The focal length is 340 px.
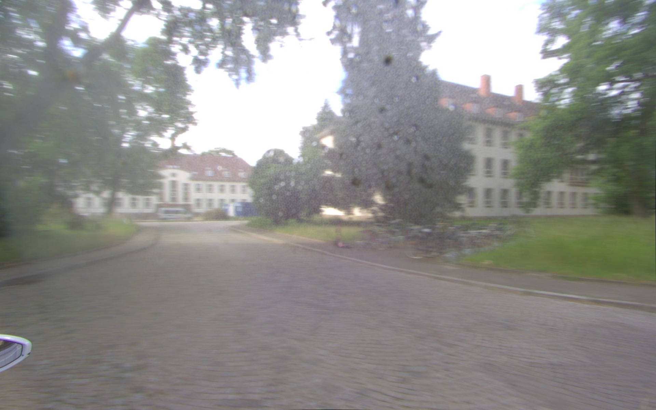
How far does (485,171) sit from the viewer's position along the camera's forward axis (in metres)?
39.5

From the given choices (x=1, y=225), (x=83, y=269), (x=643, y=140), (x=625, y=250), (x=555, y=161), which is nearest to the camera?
(x=625, y=250)

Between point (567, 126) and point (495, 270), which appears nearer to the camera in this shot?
point (495, 270)

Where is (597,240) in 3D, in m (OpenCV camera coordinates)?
(7.17, 0.76, 8.96)

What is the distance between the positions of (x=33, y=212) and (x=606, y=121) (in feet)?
112

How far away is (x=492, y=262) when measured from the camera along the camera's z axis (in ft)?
30.4

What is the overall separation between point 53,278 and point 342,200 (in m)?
17.2

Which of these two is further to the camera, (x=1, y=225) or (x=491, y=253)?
(x=1, y=225)

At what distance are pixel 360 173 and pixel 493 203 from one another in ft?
89.0

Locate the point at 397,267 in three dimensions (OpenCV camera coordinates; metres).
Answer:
(2.00, 1.56, 9.74)

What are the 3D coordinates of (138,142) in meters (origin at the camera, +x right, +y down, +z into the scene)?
(-18.45, -6.41, 32.64)

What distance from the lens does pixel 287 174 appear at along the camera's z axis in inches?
1085

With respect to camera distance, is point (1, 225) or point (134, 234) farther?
point (134, 234)

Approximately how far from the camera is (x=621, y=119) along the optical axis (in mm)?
24536

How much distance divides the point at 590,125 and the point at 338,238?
24.2 meters

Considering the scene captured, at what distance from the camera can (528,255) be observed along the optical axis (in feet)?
30.7

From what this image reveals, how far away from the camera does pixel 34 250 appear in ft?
36.6

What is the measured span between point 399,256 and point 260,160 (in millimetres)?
20223

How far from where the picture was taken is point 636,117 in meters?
24.5

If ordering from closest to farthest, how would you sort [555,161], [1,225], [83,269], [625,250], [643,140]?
1. [625,250]
2. [83,269]
3. [1,225]
4. [643,140]
5. [555,161]

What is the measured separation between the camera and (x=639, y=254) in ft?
26.6

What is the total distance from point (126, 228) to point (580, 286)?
2373cm

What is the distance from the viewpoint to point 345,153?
21.1 meters
